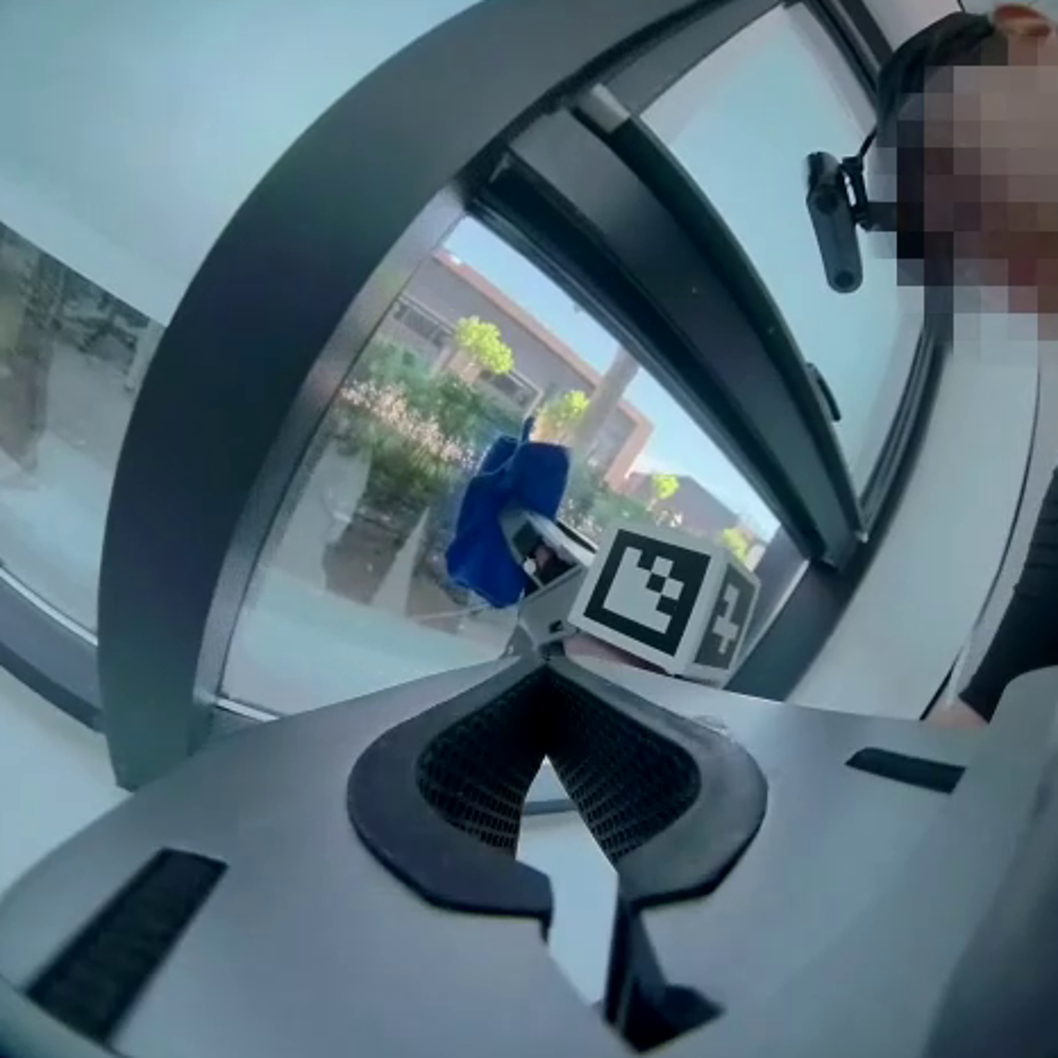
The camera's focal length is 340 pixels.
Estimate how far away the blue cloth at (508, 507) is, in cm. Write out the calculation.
True size ≈ 13.7 cm
Edge pixels: (474, 594), (535, 442)
Size in the image = sqrt((535 - 474)^2 + (594 - 442)^2) = 164 px
Depth = focal length * true size / size in the image = 340 * 13.7 / 164 = 28.4 cm
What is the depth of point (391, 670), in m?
0.385
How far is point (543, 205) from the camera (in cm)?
23.5
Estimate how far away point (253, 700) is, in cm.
31.3
